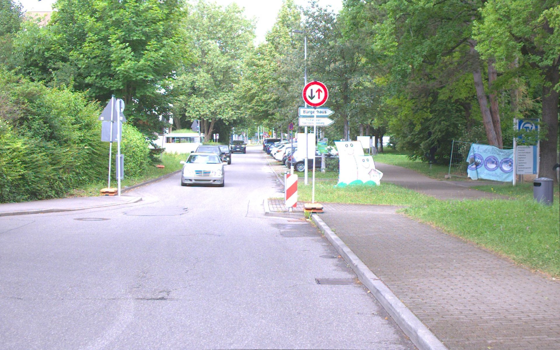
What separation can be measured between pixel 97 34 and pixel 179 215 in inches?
950

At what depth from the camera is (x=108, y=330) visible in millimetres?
8572

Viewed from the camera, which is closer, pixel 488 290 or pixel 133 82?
pixel 488 290

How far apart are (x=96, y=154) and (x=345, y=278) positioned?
2038cm

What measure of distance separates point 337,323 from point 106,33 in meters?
37.3

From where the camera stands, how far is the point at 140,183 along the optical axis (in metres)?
36.1

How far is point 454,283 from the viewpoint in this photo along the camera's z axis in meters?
10.8

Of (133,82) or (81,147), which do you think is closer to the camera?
(81,147)

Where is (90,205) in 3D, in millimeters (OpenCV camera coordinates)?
(-4800, 873, 25583)

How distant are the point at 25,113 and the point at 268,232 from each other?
10.9 metres

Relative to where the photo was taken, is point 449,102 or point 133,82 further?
point 449,102

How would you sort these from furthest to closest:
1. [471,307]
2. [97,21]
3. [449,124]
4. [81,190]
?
[449,124]
[97,21]
[81,190]
[471,307]

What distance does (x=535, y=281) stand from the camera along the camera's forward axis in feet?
35.2

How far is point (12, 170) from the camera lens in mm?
24868

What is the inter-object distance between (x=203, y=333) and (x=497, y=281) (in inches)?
150

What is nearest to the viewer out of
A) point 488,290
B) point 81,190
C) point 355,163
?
point 488,290

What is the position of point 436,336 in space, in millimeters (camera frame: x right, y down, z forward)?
(1235, 1280, 7796)

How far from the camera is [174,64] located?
149 feet

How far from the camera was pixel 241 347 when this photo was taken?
7818mm

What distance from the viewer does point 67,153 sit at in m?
27.9

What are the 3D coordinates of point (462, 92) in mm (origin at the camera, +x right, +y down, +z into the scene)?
(9755, -4178, 52822)

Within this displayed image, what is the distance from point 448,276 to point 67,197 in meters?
19.0

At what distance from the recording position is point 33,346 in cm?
780
